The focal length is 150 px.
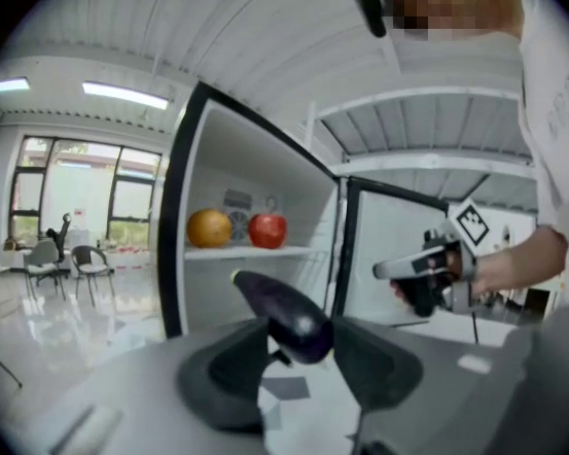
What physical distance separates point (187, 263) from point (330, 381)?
420 millimetres

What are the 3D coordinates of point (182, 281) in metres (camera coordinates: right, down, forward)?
(-0.123, 0.062, 0.164)

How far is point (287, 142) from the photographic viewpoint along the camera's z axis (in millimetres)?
276

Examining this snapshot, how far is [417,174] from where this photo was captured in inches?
22.70

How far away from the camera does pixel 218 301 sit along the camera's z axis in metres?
0.392

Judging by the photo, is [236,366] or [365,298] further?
[365,298]

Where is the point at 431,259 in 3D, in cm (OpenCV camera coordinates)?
(19.5, 4.0, 15.2)

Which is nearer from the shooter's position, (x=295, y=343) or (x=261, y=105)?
(x=295, y=343)

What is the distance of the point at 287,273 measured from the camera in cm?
51.7

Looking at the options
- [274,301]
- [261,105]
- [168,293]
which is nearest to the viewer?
[274,301]

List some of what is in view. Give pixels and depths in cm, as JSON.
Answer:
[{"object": "eggplant", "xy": [287, 308], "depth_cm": 9.9}]

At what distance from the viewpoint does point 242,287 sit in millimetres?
130

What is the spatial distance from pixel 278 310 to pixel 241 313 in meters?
0.422

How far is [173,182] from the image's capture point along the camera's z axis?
15.4 cm

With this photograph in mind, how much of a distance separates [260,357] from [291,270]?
0.438 metres

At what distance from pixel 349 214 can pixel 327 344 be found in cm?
37.0

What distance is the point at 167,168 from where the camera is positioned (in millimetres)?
148

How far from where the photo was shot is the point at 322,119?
0.933 meters
